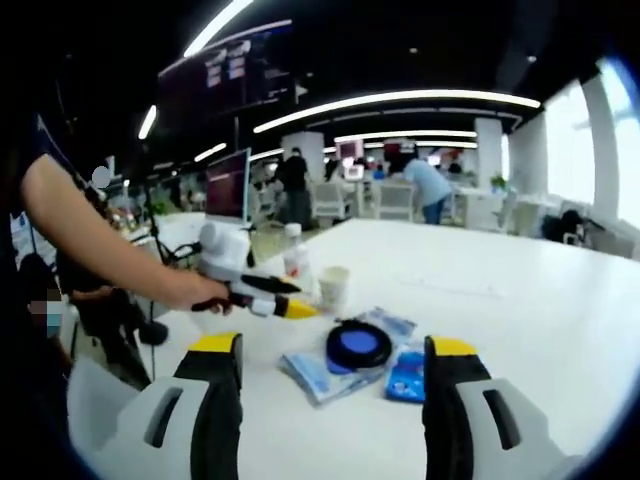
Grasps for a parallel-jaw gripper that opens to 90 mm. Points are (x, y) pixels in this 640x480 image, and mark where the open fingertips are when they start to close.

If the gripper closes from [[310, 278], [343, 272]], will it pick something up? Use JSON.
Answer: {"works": false, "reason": "slips"}

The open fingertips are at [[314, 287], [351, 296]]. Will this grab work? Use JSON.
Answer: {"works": true}

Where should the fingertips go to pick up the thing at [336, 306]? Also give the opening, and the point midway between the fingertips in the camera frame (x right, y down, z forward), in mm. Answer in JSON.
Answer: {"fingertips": [[313, 287], [354, 283]], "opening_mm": 89, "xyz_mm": [10, 90, 447]}

